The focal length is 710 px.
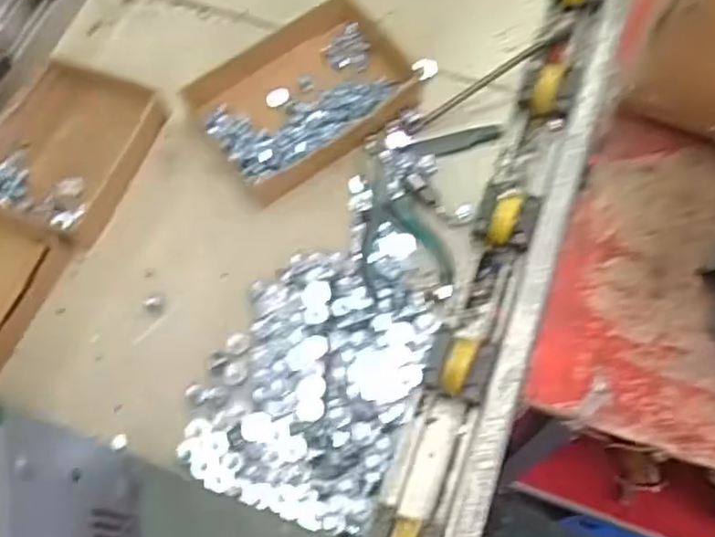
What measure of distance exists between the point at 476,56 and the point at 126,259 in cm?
43.0

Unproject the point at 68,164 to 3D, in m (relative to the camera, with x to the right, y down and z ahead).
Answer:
(-0.292, -0.105, 0.710)

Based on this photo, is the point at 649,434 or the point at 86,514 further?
the point at 649,434

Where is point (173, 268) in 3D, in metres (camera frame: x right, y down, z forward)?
(-0.176, -0.001, 0.674)

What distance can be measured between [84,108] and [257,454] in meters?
0.400

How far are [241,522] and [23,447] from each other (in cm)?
17.6

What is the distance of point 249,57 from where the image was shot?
2.345 feet

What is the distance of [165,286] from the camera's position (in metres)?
0.668

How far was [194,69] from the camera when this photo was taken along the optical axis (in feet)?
2.459

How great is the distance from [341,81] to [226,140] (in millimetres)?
138

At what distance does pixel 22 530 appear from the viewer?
14.57 inches

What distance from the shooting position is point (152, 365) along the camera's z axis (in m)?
0.644

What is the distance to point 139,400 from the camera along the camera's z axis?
635 millimetres

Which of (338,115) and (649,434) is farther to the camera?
(338,115)

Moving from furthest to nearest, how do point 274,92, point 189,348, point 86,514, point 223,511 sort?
point 274,92 → point 189,348 → point 223,511 → point 86,514

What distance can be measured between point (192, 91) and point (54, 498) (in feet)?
1.410

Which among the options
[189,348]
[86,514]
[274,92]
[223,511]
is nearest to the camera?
[86,514]

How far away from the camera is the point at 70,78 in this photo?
2.401 feet

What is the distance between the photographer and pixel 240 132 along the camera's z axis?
0.707 m

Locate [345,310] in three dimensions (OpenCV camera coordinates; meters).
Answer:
(-0.011, 0.039, 0.648)

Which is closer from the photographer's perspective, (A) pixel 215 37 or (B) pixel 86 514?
(B) pixel 86 514

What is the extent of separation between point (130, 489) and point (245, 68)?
0.420 m

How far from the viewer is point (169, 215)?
2.247 ft
